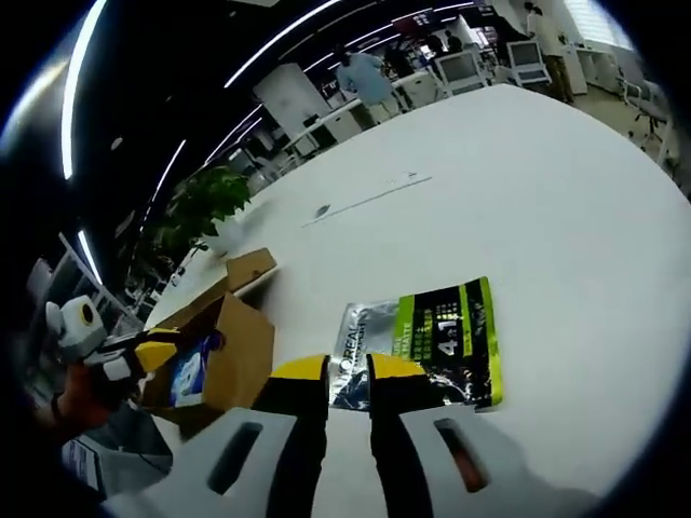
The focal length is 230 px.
In camera coordinates, the point at (266, 261) has a depth of 38cm.
The image puts the point at (244, 420) at a depth of 5cm.
When the point at (353, 431) and the point at (459, 290) are compared by camera distance, the farther is the point at (459, 290).
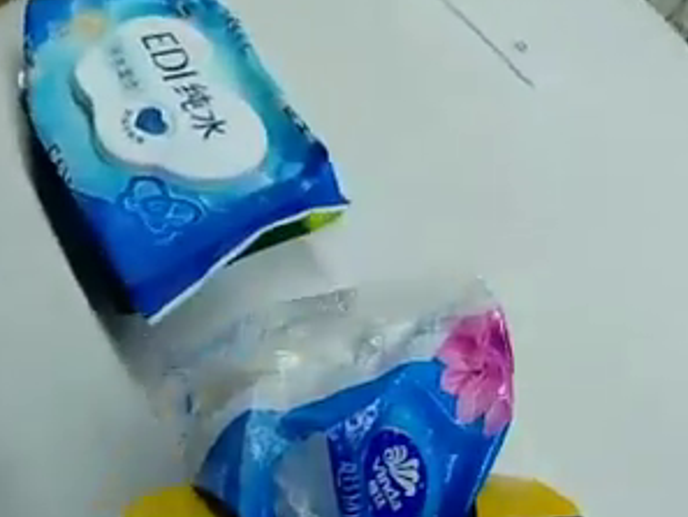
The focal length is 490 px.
In camera coordinates, the point at (561, 455) has a depth of 23cm.
The image puts the point at (283, 105) at a depth of 22cm.
When the point at (362, 374) and the point at (559, 437) are compared by camera distance, the farther is the point at (559, 437).
